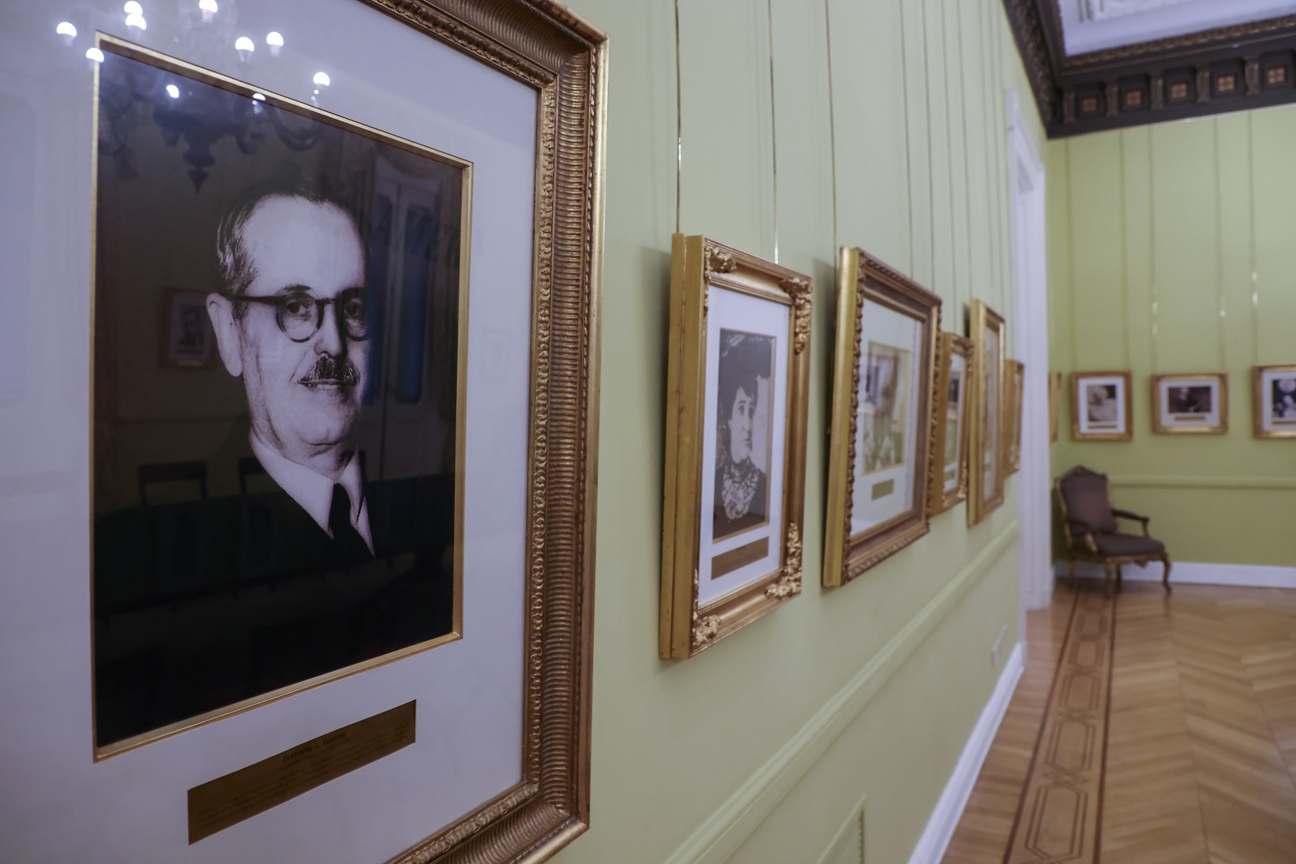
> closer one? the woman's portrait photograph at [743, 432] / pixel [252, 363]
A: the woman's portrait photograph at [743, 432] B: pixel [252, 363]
B
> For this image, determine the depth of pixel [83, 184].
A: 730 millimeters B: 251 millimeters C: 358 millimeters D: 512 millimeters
A
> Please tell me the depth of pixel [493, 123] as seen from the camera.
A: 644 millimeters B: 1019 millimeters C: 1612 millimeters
B
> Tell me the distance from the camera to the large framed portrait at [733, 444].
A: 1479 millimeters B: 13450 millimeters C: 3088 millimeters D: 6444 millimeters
A
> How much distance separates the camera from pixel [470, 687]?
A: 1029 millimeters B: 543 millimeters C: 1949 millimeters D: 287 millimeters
A
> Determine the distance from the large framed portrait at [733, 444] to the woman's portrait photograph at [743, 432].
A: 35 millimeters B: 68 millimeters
A
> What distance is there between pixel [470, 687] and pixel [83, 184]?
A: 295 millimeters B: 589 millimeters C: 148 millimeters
B
